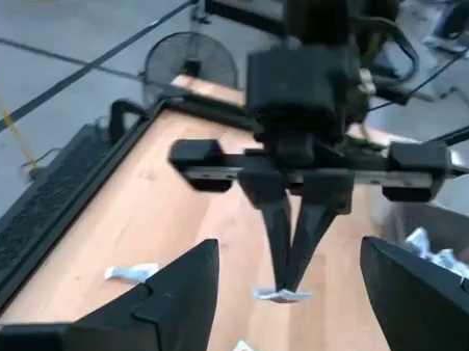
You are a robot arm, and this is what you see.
Current distance from fingertips to the small white packet located at column 134, row 274? Report lengths in inches. Return JSON.
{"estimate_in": 13.4}

